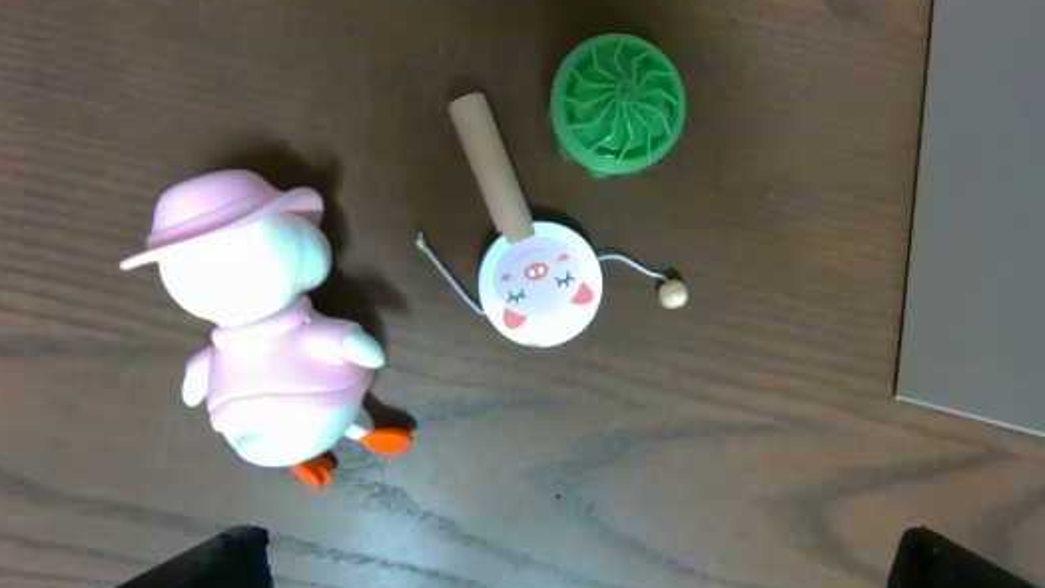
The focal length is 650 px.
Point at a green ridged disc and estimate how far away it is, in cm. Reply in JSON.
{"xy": [619, 102], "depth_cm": 23.9}
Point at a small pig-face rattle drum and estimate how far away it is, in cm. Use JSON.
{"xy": [543, 284], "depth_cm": 25.8}
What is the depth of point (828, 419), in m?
0.290
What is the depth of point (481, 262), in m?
0.265
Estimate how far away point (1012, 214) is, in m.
0.224
